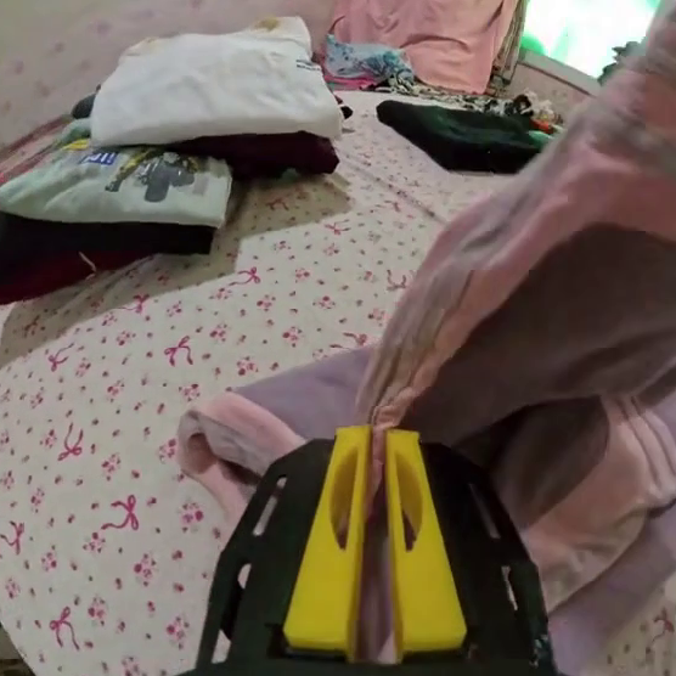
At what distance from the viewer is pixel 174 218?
0.29 m

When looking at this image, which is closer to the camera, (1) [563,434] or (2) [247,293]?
(1) [563,434]

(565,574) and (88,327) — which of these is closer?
(565,574)

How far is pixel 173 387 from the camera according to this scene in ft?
0.82

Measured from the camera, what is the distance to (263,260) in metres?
0.34

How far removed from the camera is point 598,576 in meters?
0.14

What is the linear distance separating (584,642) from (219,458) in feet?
0.88

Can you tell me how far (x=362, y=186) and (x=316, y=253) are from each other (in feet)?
0.54

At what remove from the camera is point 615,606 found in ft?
0.41

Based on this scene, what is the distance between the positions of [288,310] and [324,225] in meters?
0.14

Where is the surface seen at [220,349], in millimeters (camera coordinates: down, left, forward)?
(6, 95, 272)

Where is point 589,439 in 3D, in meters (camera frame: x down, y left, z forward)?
(0.060, -0.172, 0.186)

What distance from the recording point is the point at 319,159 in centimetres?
43.7

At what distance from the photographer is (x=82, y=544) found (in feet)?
0.56

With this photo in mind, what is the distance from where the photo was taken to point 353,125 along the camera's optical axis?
24.65 inches

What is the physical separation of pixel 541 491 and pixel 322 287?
0.807 feet

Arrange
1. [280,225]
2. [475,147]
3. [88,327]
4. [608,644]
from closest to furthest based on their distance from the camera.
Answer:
[608,644] < [88,327] < [280,225] < [475,147]

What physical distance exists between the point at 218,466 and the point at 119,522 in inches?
3.28

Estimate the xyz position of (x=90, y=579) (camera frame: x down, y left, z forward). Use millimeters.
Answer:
(144, 174, 155)

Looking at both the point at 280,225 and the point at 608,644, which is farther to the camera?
the point at 280,225

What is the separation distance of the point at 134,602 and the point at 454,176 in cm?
62.5

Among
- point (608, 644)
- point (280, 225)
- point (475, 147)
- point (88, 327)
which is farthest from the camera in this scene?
point (475, 147)

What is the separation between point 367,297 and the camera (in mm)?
313
